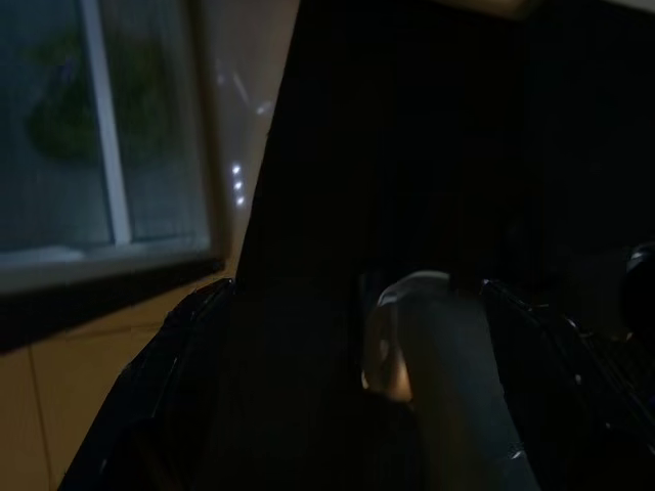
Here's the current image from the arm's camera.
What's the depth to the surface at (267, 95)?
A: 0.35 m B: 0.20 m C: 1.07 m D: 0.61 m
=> D
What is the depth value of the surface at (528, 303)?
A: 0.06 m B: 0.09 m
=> B
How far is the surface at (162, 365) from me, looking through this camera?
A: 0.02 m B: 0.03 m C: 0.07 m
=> C
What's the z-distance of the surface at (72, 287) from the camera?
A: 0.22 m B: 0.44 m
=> A
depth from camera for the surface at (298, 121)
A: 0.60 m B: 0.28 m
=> A
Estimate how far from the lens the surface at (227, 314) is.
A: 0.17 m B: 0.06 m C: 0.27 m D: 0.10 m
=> D
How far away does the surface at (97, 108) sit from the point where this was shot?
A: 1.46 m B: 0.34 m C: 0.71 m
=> B
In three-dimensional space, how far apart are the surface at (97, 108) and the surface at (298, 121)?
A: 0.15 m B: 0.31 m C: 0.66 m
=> B
